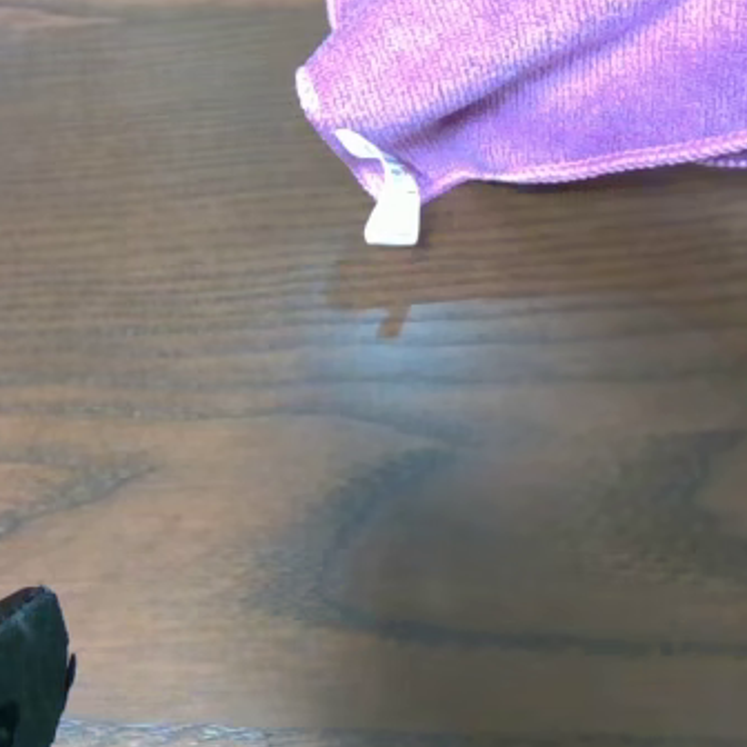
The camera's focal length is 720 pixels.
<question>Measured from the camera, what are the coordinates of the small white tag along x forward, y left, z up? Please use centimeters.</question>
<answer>(20.8, 0.3, 4.4)</answer>
